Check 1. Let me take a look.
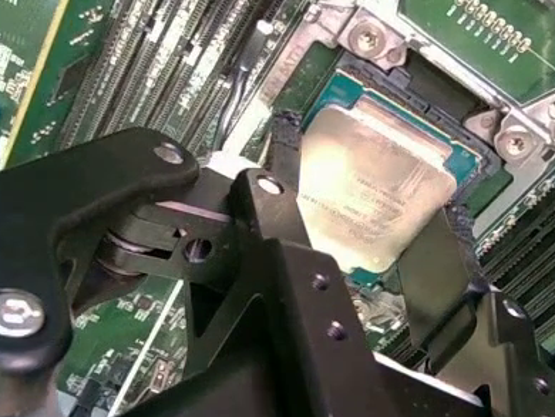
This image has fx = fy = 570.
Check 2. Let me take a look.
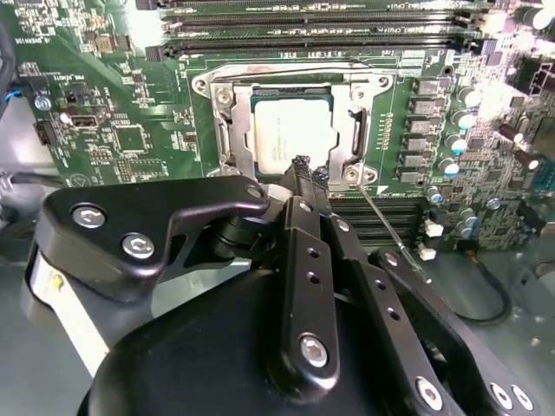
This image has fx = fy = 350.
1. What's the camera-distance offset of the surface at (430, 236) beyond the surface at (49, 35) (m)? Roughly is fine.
about 0.04 meters
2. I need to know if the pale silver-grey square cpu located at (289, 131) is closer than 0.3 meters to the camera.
yes
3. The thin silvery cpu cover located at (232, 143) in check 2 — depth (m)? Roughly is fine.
about 0.19 meters
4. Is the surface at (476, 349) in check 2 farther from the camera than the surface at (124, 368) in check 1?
no
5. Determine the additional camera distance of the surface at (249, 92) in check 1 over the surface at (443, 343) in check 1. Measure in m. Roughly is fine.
about 0.02 meters
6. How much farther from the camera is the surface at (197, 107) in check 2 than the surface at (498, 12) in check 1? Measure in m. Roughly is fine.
0.06 meters
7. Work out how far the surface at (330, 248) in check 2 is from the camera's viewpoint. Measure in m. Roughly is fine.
about 0.11 meters
